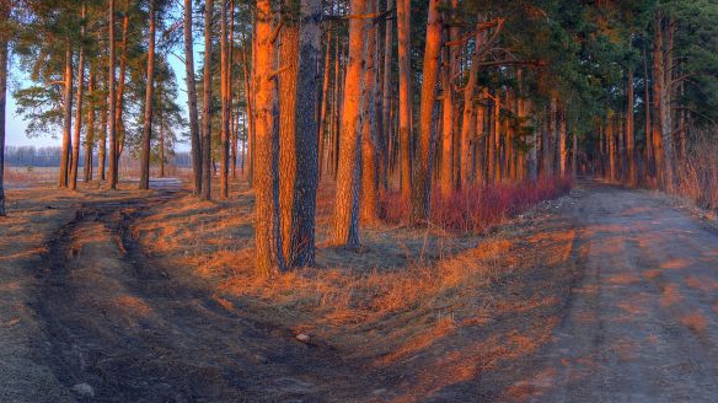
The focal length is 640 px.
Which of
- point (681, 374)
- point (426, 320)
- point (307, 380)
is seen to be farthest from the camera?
point (426, 320)

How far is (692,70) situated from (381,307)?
34.8 metres

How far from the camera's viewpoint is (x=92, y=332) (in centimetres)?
687

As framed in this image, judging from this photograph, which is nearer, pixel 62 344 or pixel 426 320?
pixel 62 344

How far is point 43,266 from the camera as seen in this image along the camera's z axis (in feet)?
34.6

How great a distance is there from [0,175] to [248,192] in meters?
14.9

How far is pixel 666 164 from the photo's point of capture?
3374 cm

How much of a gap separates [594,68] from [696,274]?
1947 centimetres

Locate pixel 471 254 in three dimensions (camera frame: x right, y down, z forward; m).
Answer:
(2.10, 1.00, 11.98)

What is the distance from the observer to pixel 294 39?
10.2 meters

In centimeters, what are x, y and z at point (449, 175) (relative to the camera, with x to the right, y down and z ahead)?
(281, -82, 1993)

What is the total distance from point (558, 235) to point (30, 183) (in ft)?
119

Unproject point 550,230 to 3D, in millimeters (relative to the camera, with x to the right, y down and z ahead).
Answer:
(4950, 748, 16602)

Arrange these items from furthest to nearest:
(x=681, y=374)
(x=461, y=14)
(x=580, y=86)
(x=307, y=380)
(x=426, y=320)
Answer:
(x=580, y=86) → (x=461, y=14) → (x=426, y=320) → (x=307, y=380) → (x=681, y=374)

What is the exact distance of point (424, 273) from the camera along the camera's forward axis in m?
9.72

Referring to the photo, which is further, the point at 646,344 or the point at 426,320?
the point at 426,320

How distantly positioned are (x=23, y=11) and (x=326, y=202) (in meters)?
11.6

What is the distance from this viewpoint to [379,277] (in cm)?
1001

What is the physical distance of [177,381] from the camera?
5.62 meters

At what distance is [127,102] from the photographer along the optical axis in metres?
44.3

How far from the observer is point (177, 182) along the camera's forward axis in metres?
48.5

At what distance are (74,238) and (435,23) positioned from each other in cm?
986

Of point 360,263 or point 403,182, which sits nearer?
point 360,263
